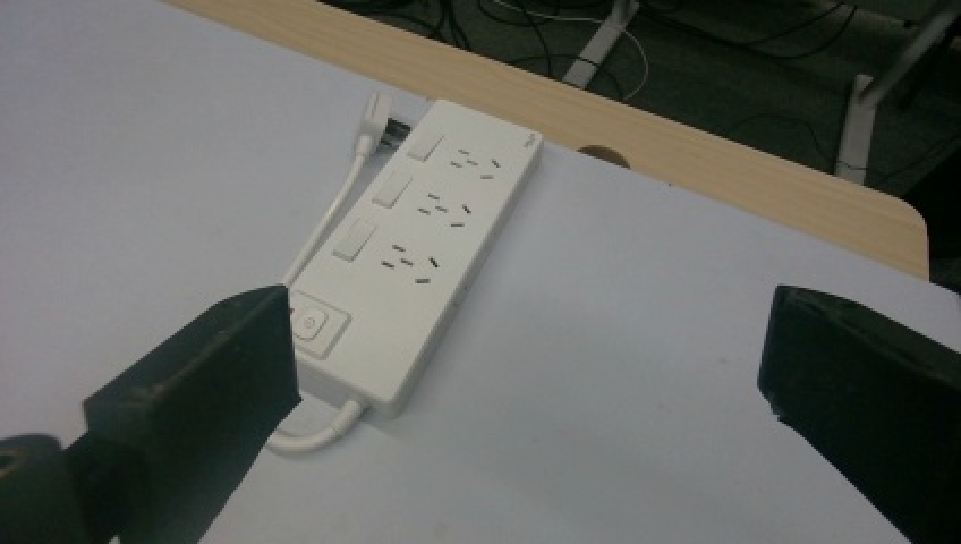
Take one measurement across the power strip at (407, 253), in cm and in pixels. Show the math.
True size ≈ 8.7 cm
Endpoints: (346, 219), (467, 287)
Size in the image = sqrt((467 - 346)^2 + (287 - 219)^2) = 139 px
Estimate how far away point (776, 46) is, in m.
1.518
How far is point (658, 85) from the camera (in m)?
1.398
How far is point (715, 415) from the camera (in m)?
0.272
